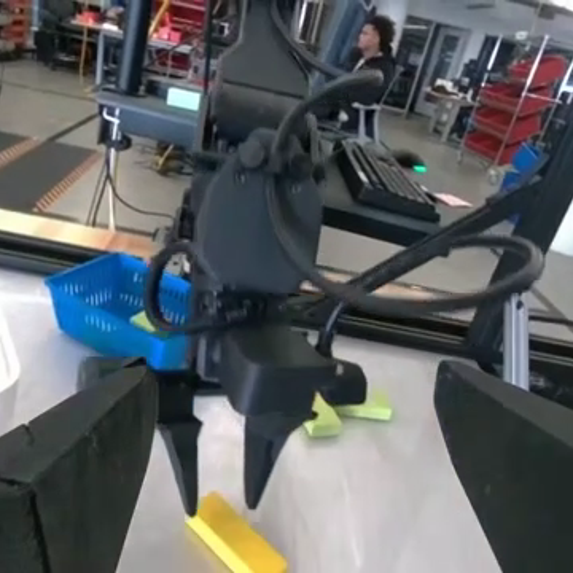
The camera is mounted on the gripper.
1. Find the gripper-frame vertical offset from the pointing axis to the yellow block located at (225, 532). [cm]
down by 21.6 centimetres
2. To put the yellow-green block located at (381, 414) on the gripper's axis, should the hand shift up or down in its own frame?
down
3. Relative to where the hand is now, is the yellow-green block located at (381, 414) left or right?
right
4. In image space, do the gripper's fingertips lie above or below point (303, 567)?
above
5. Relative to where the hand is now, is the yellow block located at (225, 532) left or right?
left
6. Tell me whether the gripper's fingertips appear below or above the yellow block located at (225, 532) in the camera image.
above
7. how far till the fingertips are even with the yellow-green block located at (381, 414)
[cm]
33.8 centimetres
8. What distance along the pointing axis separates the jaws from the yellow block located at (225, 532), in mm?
174 millimetres
